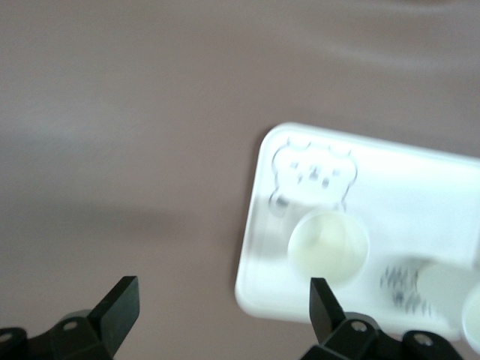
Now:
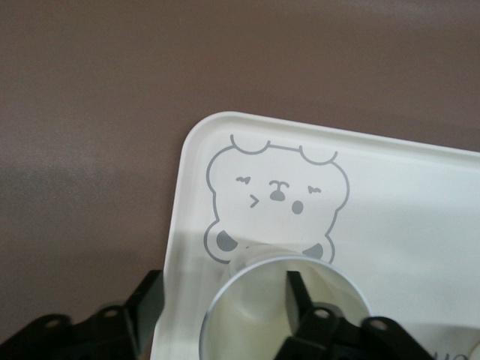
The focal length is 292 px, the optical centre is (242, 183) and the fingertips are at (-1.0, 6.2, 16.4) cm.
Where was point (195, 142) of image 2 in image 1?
[267, 143]
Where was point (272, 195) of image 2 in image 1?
[310, 175]
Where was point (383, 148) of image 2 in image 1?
[380, 147]
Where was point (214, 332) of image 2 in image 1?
[290, 253]
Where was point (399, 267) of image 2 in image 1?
[384, 219]
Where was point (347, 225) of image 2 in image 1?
[354, 194]
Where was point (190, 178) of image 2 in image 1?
[263, 165]
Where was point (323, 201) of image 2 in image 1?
[341, 179]
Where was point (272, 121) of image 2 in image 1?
[313, 129]
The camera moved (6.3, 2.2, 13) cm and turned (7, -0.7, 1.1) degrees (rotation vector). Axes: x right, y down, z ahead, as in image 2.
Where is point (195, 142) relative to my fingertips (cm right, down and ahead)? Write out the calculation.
Same point in image 1: (267, 143)
Lens distortion: small
Corrected for the turn = (267, 143) rotated by (-7, 0.7, -1.1) degrees = (270, 178)
Shift in x = 270 - 195 = 75 px
Pixels from centre = 270 - 242 = 28 px
Depth = (focal length · move right - pixels from centre · move ahead) / shift = (292 · 6.3 - 28 · 13) / 75 = (1839.6 - 364) / 75 = 1475.6 / 75 = 19.7 cm
Right of the camera = (x - centre x) · depth / focal length = (195 - 242) · 19.7 / 292 = -3.2 cm
Down from the camera = (y - centre y) · depth / focal length = (142 - 183) · 19.7 / 292 = -2.8 cm
Offset = (right, down, depth) - fingertips = (-3.2, -2.8, 19.7) - (-1.0, 6.2, 16.4) = (-2.2, -9.0, 3.3) cm
Is that point where the fingertips would close? no
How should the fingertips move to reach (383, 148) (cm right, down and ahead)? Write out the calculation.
Same point in image 1: (380, 147)
Lens distortion: small
Corrected for the turn = (380, 147) rotated by (-7, 0.7, -1.1) degrees = (383, 180)
Shift in y = 180 - 148 = 32 px
Pixels from centre = 180 - 183 = -3 px
Depth = (focal length · move down - pixels from centre · move ahead) / shift = (292 · 2.2 - (-3) · 13) / 32 = (642.4 - (-39)) / 32 = 681.4 / 32 = 21.3 cm
Right of the camera = (x - centre x) · depth / focal length = (383 - 242) · 21.3 / 292 = 10.3 cm
Down from the camera = (y - centre y) · depth / focal length = (148 - 183) · 21.3 / 292 = -2.6 cm
Offset = (right, down, depth) - fingertips = (10.3, -2.6, 21.3) - (-1.0, 6.2, 16.4) = (11.3, -8.8, 4.9) cm
Is that point where the fingertips would close? no
